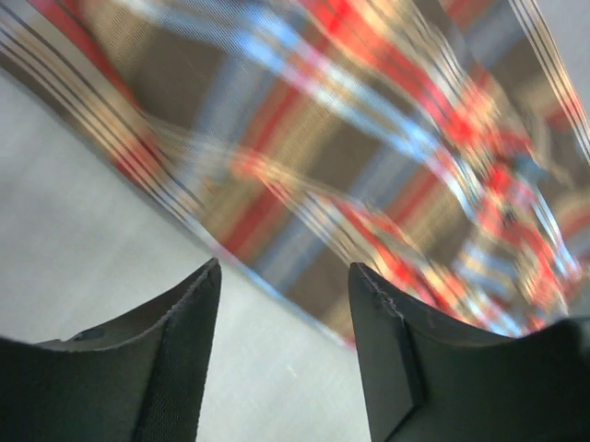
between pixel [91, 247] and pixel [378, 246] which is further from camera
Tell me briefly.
I'd go with pixel [378, 246].
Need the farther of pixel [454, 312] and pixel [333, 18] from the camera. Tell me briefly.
Pixel [454, 312], I'd say.
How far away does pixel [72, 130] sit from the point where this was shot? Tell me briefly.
Pixel [72, 130] sits about 0.182 metres away.
